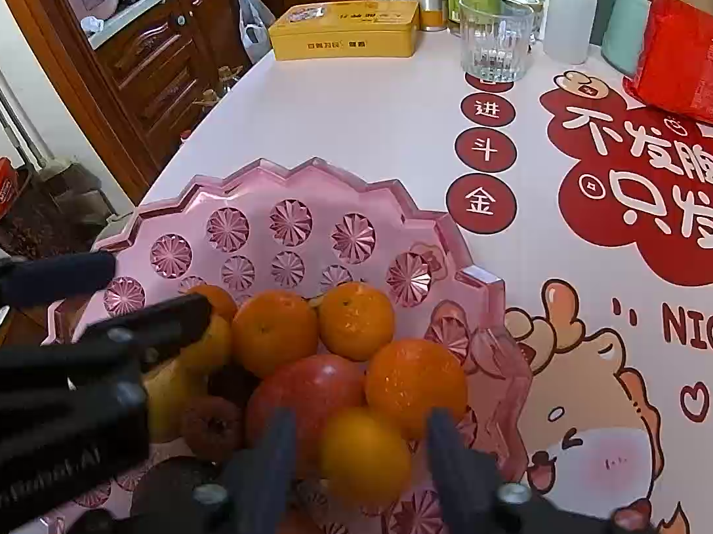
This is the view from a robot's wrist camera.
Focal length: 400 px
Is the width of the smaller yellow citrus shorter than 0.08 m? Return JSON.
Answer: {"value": true}
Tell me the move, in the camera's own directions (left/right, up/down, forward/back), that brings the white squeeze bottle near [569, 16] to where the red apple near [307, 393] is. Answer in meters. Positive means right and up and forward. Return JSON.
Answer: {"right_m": -0.279, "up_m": -0.397, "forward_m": -0.175}
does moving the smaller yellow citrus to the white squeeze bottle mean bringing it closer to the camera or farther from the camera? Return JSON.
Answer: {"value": "farther"}
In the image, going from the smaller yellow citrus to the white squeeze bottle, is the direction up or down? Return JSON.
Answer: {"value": "up"}
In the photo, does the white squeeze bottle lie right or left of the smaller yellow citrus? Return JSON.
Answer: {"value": "right"}
